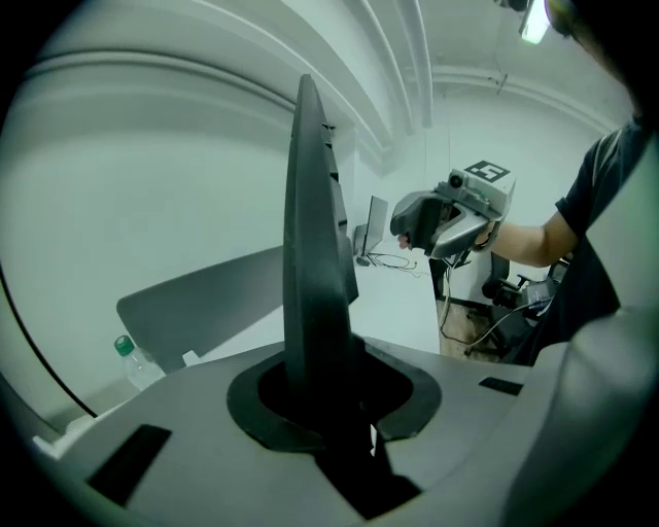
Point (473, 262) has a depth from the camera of 1595 millimetres.
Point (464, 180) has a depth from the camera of 153 millimetres.
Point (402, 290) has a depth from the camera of 695 millimetres.
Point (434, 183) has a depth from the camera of 1512 millimetres.
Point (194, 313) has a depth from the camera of 300 millimetres.
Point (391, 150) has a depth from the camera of 1564 millimetres.
